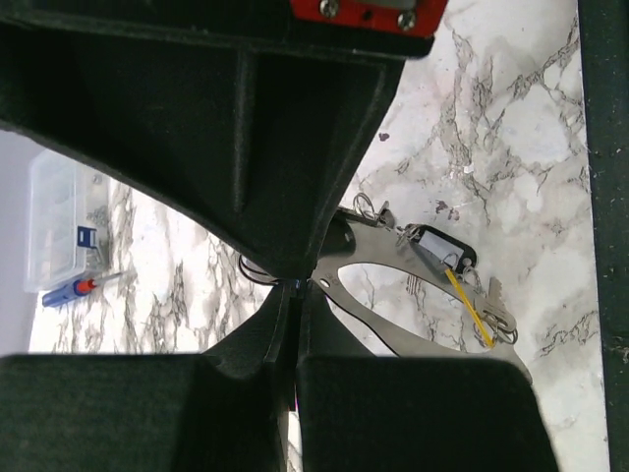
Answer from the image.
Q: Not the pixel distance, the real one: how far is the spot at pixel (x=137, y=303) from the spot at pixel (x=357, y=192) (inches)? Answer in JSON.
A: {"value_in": 12.0}
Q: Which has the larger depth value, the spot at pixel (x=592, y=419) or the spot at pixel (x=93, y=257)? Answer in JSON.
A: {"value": "spot at pixel (x=93, y=257)"}
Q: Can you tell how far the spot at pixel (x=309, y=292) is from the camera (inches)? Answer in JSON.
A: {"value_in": 5.0}
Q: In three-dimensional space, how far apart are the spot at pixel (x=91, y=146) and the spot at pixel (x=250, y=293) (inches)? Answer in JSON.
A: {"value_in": 12.1}
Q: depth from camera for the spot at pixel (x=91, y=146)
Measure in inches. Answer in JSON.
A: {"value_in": 2.8}
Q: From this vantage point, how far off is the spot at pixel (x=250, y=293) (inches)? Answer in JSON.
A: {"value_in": 14.6}
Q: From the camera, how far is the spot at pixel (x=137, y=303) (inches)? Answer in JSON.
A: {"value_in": 18.1}
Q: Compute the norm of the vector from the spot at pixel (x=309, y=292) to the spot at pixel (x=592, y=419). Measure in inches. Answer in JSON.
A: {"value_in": 8.3}
